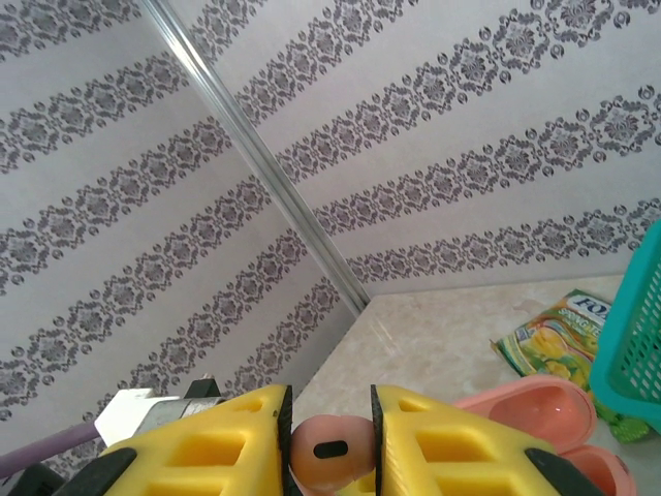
the spot at pixel (617, 359) distance from the yellow-green snack packet located at (556, 346): 14.5 centimetres
distance from the spot at pixel (49, 423) to the spot at pixel (210, 451): 65.4 centimetres
nearer to lens (the spot at pixel (435, 249) / the yellow-green snack packet located at (556, 346)): the yellow-green snack packet located at (556, 346)
the spot at pixel (617, 359) camera distance: 33.9 centimetres
nearer item, the spot at pixel (210, 451) vs the spot at pixel (473, 216): the spot at pixel (210, 451)
